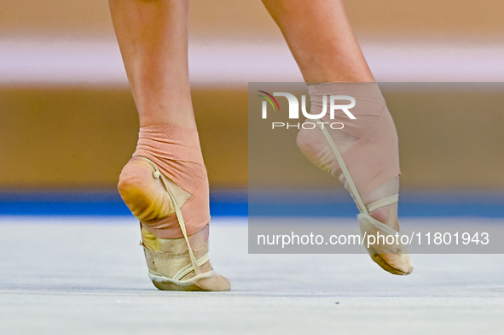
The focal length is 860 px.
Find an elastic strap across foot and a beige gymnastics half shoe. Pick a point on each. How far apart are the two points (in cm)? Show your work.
Elastic strap across foot: at (180, 221), depth: about 103.6 cm
Beige gymnastics half shoe: at (372, 226), depth: about 107.2 cm
Gap across the image: about 23.5 cm
Depth gap = 107.2 - 103.6 = 3.6 cm
Straight-line distance = sqrt(gap across the image^2 + depth gap^2) = sqrt(23.5^2 + 3.6^2) = 23.8 cm
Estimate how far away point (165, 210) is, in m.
1.023
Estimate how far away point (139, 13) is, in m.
1.025
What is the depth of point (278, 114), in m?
1.136
